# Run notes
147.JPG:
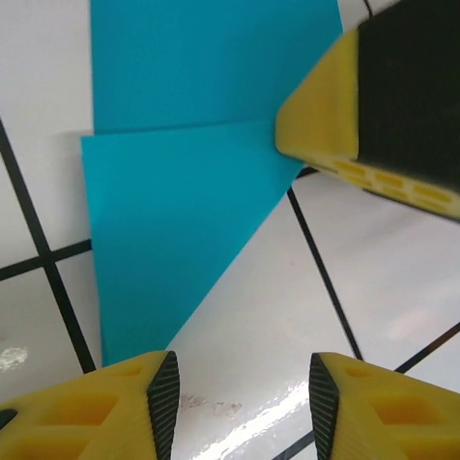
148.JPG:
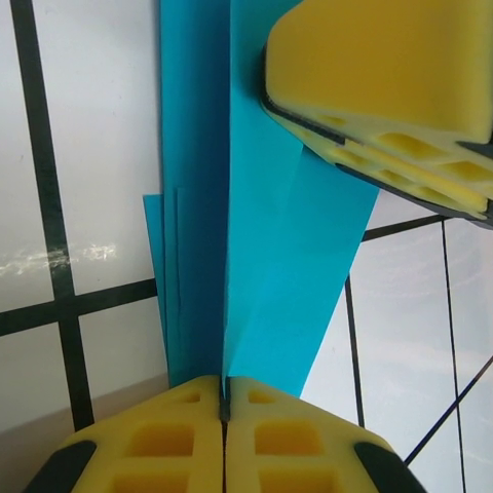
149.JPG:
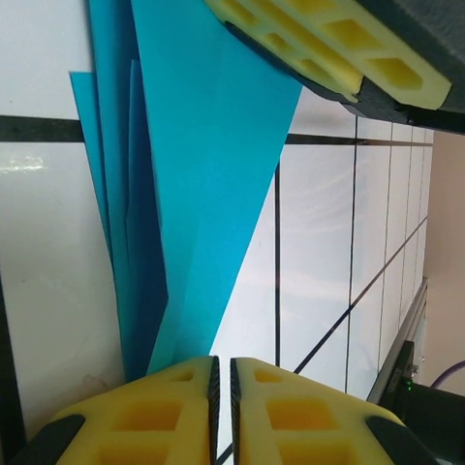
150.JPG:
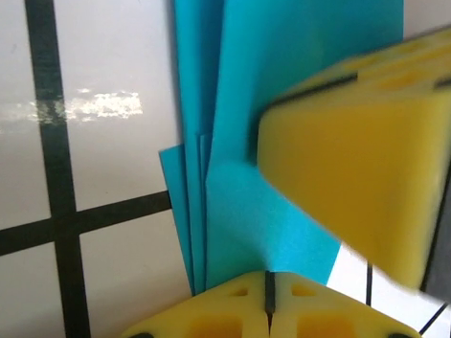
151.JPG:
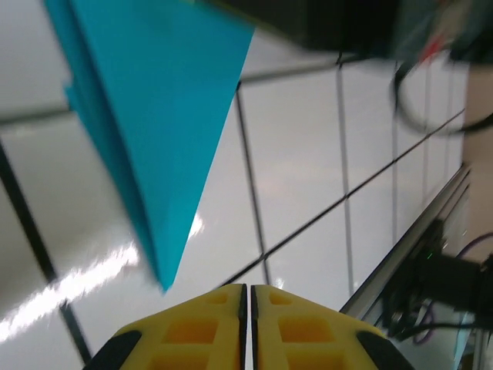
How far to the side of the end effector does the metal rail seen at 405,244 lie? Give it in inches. 7.5 inches right
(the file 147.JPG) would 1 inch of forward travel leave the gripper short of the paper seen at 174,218 Yes
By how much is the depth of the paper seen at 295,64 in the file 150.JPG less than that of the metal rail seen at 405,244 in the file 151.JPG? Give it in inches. 10.6 inches
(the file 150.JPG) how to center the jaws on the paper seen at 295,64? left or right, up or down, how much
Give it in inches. 0.2 inches right, then 2.0 inches up
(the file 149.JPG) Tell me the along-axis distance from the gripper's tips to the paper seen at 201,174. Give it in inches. Roughly 1.0 inches
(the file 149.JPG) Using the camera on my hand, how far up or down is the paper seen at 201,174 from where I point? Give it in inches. 1.7 inches up
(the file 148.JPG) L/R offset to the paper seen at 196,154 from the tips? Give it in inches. 0.3 inches left
